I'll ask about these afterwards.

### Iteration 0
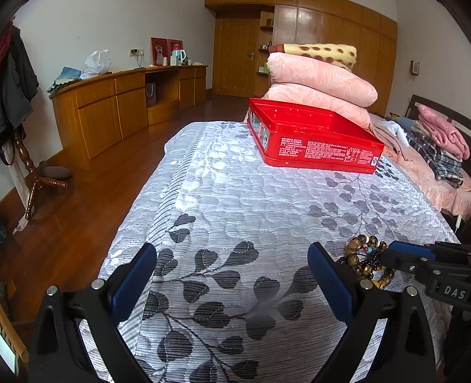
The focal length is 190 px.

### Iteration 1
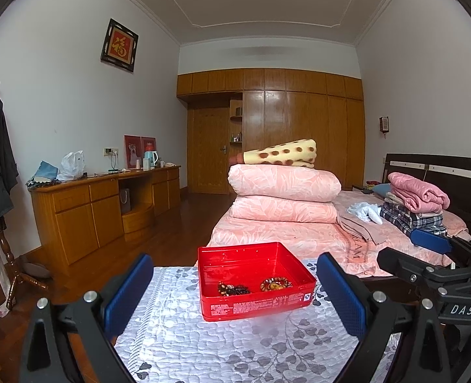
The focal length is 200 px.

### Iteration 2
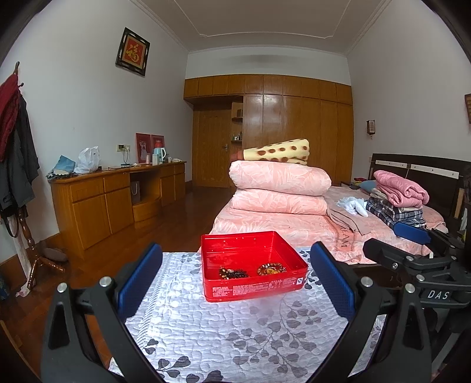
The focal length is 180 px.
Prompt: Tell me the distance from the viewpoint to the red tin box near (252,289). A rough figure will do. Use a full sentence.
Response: Seen from the camera, the red tin box near (252,289) lies at a depth of 0.36 metres.

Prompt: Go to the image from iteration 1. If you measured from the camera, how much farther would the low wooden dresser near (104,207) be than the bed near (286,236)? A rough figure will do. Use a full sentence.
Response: Seen from the camera, the low wooden dresser near (104,207) lies further off than the bed near (286,236) by about 0.55 metres.

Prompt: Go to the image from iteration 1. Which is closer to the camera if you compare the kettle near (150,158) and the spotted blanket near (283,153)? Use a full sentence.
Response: Between the kettle near (150,158) and the spotted blanket near (283,153), the one closer to the camera is the spotted blanket.

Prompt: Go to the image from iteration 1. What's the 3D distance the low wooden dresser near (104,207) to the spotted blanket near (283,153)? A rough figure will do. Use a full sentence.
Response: Taking depth into account, the low wooden dresser near (104,207) and the spotted blanket near (283,153) are 1.53 metres apart.

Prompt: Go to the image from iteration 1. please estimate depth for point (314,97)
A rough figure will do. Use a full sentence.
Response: The distance between the camera and point (314,97) comes out to 3.19 metres.

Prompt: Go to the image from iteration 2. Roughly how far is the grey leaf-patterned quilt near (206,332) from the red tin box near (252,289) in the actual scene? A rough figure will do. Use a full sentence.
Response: The grey leaf-patterned quilt near (206,332) and the red tin box near (252,289) sit about 0.14 metres from each other.

